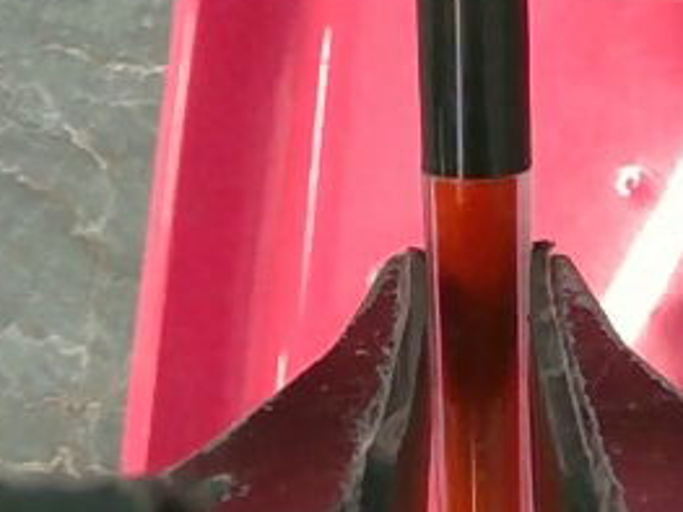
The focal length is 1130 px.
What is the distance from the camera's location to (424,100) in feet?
0.44

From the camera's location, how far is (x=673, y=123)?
199mm

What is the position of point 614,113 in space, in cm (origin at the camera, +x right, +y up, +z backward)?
(5.1, 2.7, -20.5)

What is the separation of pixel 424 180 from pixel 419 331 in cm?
2.9

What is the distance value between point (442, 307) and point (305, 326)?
3.80 inches

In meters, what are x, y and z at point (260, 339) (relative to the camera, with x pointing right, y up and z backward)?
(-0.015, -0.016, -0.236)

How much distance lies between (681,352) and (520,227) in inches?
2.84

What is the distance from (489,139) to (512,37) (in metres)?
0.01

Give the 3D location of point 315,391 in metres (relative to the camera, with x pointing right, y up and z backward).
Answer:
(-0.002, -0.011, -0.100)

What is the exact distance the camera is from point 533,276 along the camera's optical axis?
0.441ft

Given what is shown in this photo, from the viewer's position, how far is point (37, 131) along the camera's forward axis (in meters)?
0.37

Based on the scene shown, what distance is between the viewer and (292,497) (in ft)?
0.25

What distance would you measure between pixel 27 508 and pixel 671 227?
17.6cm

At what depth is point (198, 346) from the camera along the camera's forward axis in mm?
228

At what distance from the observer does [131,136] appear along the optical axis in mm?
353

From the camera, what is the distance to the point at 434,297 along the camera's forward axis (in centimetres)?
14.0

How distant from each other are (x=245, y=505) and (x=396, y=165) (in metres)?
0.16

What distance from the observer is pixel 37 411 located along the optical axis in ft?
1.12
